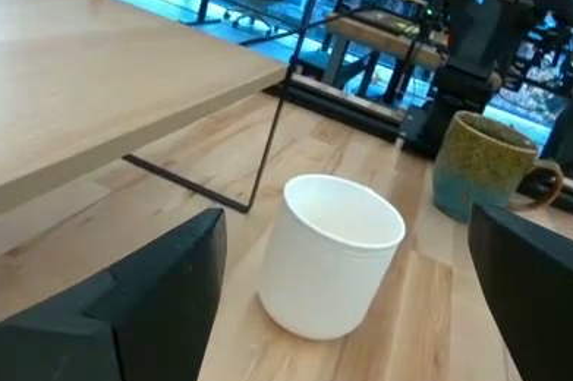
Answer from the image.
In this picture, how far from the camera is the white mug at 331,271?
The white mug at 331,271 sits 29.7 cm from the camera.
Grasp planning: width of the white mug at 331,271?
Width-wise, the white mug at 331,271 comes in at 7.9 cm.
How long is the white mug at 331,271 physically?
The longest visible dimension of the white mug at 331,271 is 11.6 cm.
